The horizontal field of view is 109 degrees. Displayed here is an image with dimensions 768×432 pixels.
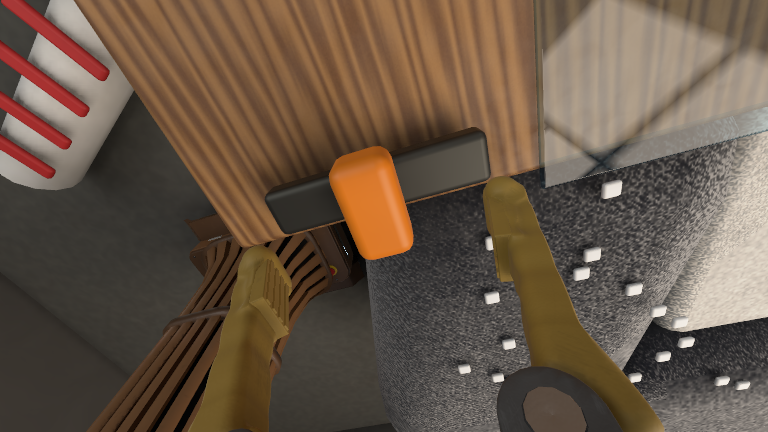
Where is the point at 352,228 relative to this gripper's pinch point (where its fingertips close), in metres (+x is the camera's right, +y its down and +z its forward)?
(-0.023, 0.000, 0.085)

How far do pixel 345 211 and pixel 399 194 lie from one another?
44 millimetres

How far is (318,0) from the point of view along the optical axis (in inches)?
9.00

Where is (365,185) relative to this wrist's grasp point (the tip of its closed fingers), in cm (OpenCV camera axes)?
(-1.1, -3.2, 6.5)

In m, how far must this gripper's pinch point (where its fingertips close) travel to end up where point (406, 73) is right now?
0.187

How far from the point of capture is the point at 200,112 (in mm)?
271

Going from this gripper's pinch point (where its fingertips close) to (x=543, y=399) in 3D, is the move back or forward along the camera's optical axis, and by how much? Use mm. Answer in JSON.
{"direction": "back", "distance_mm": 87}

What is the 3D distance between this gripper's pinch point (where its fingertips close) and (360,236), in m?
0.089

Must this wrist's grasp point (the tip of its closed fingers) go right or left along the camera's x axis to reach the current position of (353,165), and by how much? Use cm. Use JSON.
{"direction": "left", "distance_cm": 2.0}

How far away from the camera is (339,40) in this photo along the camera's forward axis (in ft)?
0.794

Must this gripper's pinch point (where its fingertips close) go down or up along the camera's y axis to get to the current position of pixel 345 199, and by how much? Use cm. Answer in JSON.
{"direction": "up", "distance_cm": 2.2}

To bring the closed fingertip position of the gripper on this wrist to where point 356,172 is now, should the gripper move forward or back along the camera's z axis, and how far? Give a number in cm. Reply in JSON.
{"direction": "forward", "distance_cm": 6.2}

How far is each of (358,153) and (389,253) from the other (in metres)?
0.086

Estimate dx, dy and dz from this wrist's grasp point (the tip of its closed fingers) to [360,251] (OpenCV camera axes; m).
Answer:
(-0.018, 0.020, 0.098)

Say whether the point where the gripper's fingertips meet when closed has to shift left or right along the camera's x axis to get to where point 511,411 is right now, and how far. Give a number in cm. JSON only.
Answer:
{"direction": "right", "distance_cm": 2.5}

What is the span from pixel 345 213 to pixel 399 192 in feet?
0.148

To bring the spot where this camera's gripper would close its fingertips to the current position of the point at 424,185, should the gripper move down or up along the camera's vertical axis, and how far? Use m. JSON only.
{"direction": "up", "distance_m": 0.039}

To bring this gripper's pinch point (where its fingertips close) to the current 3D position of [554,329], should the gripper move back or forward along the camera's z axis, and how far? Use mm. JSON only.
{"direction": "back", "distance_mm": 74}

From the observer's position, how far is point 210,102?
0.874 ft

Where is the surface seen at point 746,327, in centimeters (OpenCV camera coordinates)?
(73.0, 22.5, 55.3)
